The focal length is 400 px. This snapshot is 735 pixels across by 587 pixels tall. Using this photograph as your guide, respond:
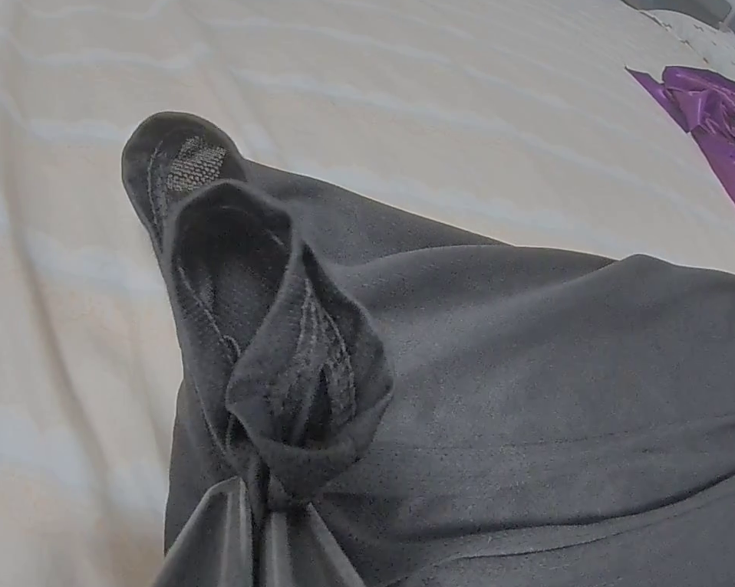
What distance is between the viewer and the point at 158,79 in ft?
0.603

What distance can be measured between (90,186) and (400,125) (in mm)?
171

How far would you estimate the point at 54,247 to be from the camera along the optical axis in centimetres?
11.8

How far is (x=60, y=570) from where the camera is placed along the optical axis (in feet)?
0.244

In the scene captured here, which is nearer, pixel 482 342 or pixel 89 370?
pixel 89 370

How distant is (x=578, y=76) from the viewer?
1.307ft

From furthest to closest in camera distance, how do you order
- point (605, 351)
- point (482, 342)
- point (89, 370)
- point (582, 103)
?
point (582, 103) → point (605, 351) → point (482, 342) → point (89, 370)

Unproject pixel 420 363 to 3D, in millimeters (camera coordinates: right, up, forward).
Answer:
(18, -24, 139)

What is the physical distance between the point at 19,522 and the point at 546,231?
0.264 meters

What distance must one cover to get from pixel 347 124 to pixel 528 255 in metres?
0.115

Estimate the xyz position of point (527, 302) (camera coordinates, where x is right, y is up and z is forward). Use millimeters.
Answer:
(68, -4, 172)

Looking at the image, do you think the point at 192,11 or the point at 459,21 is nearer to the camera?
the point at 192,11

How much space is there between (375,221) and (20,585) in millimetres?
178

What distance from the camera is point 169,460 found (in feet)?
0.333

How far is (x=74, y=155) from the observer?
0.142m

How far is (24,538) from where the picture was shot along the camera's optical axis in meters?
0.074

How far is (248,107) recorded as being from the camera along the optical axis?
19.1 cm

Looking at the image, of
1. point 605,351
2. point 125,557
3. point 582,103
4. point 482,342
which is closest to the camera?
point 125,557

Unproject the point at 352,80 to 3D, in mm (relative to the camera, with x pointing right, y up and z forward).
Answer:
(-4, 134, 237)

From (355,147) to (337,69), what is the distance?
79mm

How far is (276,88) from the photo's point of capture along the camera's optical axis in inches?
8.25

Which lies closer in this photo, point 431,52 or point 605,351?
point 605,351

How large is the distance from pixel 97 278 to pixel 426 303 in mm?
123
